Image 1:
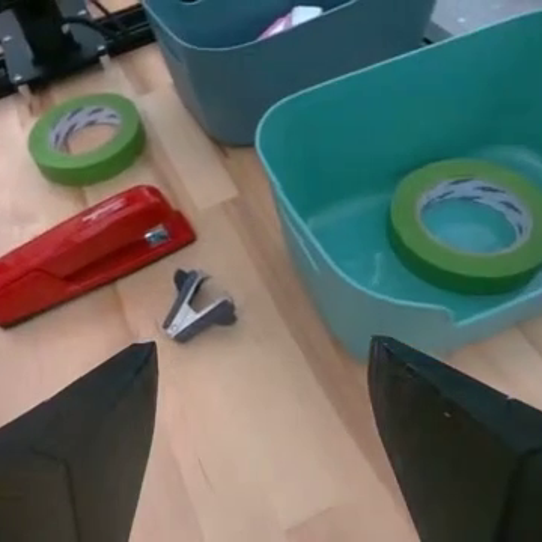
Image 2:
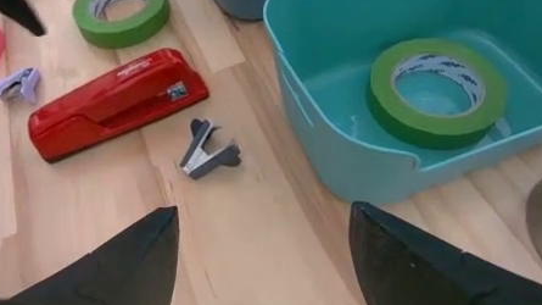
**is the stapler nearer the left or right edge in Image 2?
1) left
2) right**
1) left

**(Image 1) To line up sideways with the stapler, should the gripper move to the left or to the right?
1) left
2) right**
1) left

